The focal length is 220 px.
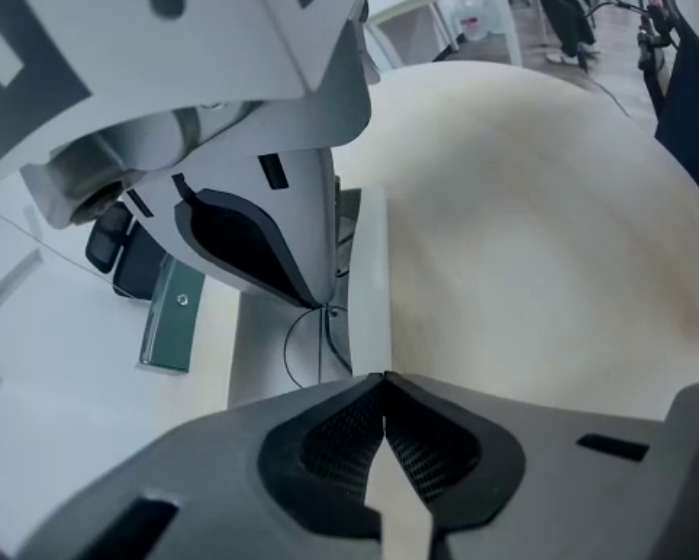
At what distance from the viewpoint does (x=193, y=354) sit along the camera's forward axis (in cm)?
33.0

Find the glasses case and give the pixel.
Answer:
(370, 285)

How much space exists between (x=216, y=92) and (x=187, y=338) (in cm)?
42.1

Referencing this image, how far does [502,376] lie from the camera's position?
0.276 ft

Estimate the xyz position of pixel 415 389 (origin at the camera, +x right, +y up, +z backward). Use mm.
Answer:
(22, -39, -70)

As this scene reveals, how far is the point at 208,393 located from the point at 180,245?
244 mm

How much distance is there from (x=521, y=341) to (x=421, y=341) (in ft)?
0.169

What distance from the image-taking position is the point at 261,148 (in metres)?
0.063

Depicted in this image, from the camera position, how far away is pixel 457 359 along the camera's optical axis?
10.0 cm

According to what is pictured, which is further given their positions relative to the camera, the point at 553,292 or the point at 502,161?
the point at 502,161

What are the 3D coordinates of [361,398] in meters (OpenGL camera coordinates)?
(0.004, -0.040, -0.070)

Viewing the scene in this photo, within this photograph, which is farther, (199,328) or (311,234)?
(199,328)

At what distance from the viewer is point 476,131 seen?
0.448 feet

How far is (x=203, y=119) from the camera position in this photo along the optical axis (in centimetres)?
5.4

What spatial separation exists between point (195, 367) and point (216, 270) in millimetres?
294

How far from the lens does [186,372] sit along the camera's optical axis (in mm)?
328

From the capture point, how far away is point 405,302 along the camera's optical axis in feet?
0.425

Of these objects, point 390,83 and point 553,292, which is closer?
point 553,292
